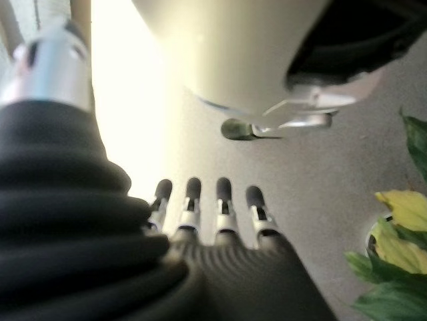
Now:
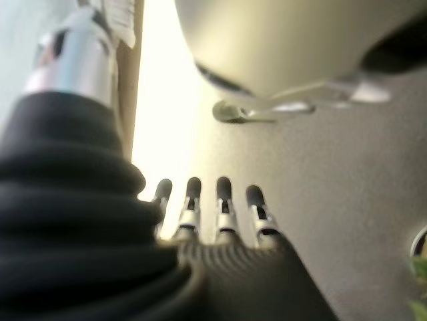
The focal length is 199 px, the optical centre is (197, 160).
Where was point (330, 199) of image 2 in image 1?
[284, 199]
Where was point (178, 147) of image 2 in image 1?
[148, 160]
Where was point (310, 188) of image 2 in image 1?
[265, 189]
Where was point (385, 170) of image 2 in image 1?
[331, 170]
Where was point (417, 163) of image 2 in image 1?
[361, 161]
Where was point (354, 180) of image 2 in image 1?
[303, 180]
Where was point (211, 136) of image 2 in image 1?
[175, 148]
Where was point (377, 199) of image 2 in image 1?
[327, 197]
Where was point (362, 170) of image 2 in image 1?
[310, 171]
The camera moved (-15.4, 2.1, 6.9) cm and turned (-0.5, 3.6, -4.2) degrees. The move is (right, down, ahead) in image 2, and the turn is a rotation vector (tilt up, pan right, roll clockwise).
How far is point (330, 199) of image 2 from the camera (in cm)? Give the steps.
Same point in image 1: (284, 199)
Lens distortion: small
Without the rotation = (284, 199) rotated by (0.5, -3.6, 4.2) degrees = (266, 202)
Disparity in x = 266 - 330 = -64 px
Pixels from centre = 266 - 197 = 69 px
Depth = (focal length * move right - pixels from centre * move ahead) / disparity = (199 * (-15.4) - 69 * 6.9) / (-64) = (-3064.6 - 476.1) / (-64) = -3540.7 / (-64) = 55.3 cm
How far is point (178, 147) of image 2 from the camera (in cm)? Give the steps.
Same point in image 1: (148, 160)
Lens distortion: small
Without the rotation = (148, 160) rotated by (0.5, -3.6, 4.2) degrees = (135, 154)
Disparity in x = 135 - 178 = -43 px
Pixels from centre = 135 - 197 = -62 px
Depth = (focal length * move right - pixels from centre * move ahead) / disparity = (199 * (-15.4) - (-62) * 6.9) / (-43) = (-3064.6 - (-427.8)) / (-43) = -2636.8 / (-43) = 61.3 cm
